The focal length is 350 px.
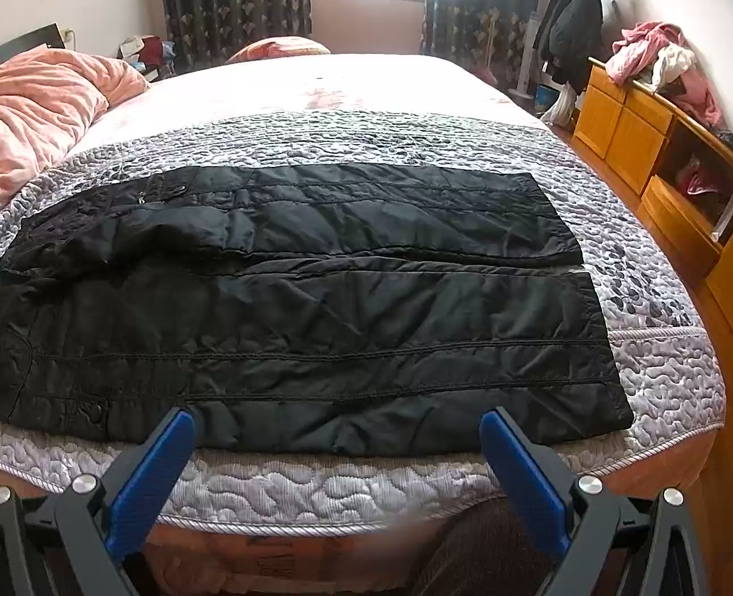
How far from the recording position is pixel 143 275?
17.16 inches

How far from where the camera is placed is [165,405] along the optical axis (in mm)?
343

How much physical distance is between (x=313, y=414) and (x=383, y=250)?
24.1cm

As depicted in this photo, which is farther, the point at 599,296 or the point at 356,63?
the point at 356,63

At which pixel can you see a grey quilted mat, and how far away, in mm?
(336, 489), 315 mm

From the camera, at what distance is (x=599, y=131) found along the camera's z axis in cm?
187.5

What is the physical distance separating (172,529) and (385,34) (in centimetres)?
386.1

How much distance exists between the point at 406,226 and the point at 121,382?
17.78 inches

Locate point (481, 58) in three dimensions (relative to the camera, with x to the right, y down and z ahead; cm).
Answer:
(129.2, -260.5, 298.0)

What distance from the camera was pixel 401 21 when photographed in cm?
267.5

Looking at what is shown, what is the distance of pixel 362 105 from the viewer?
0.802 meters

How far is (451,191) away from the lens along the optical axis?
58.7cm

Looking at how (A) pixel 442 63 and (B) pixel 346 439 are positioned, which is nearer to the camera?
(B) pixel 346 439

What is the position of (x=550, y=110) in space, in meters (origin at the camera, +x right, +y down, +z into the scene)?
(1.735, -1.764, 2.589)

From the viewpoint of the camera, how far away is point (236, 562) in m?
0.320

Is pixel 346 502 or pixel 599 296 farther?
pixel 599 296

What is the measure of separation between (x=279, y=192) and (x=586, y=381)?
0.541m

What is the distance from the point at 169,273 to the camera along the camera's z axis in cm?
44.0
